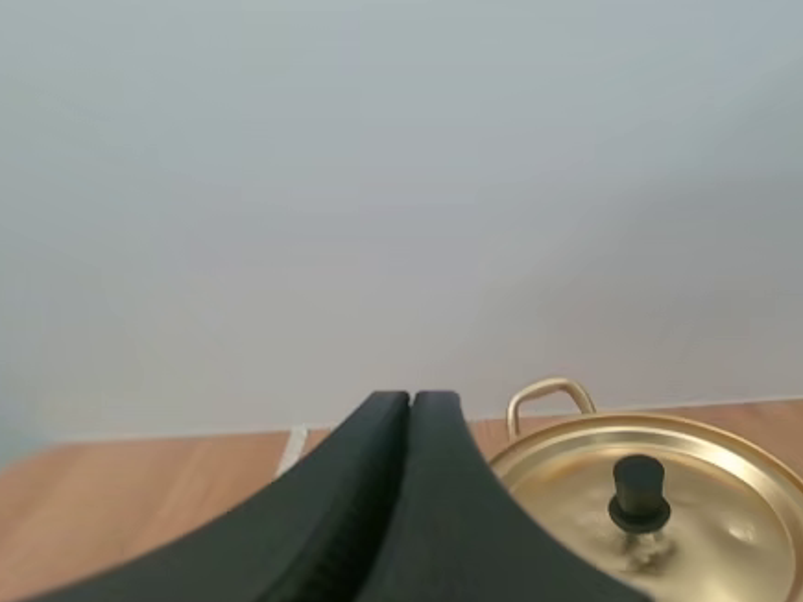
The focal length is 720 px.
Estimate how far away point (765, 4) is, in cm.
43.7
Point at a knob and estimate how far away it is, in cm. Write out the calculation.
Pixel: (635, 488)
Edge pixels: (638, 455), (638, 534)
Size in the image = 534 - 455 = 79 px
Physical size ≈ 3.4 cm
Depth = focal length × physical size / size in the image = 720 × 3.4 / 79 = 31.0 cm
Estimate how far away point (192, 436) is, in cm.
54.6
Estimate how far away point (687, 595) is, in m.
0.29
